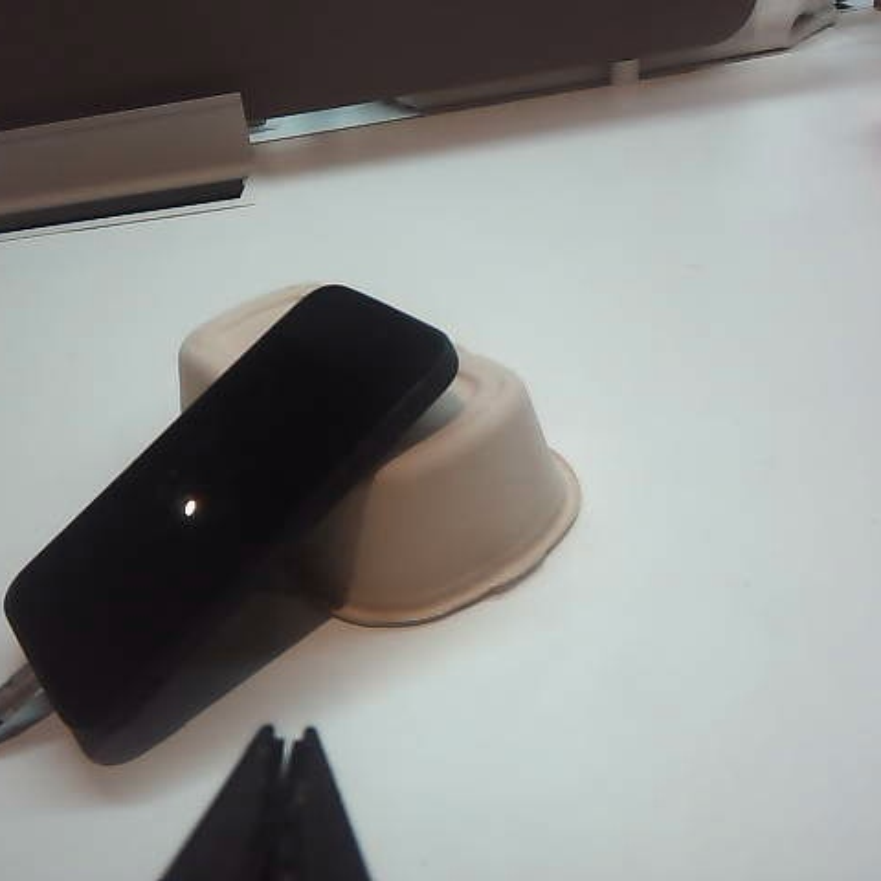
* **the phone span:** 0.163 meters.
* **the phone physical width:** 0.081 meters.
* **lens-to-phone distance:** 0.249 meters.
